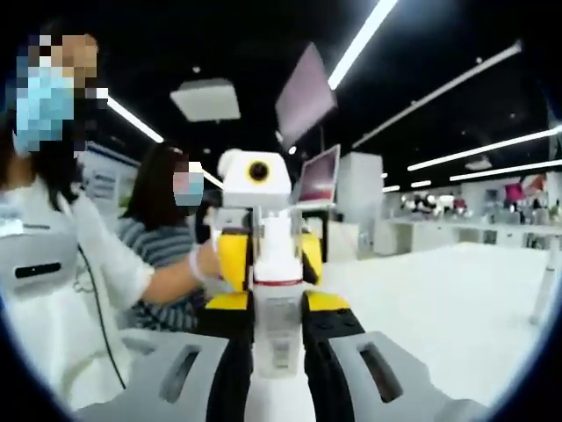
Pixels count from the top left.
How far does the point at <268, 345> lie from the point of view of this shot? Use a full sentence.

Relative to the camera, the point at <268, 345> sits at a depth of 8cm.

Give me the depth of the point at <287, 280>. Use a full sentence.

The point at <287, 280> sits 9cm from the camera.

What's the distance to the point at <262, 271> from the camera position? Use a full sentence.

The point at <262, 271> sits 9cm from the camera.

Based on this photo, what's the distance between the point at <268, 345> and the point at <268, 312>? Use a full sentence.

The 3D distance between the point at <268, 345> and the point at <268, 312> comes to 2cm.

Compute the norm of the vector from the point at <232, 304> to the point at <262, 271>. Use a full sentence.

The estimated distance from the point at <262, 271> to the point at <232, 304> is 2cm.

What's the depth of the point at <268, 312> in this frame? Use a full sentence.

The camera is separated from the point at <268, 312> by 8cm.

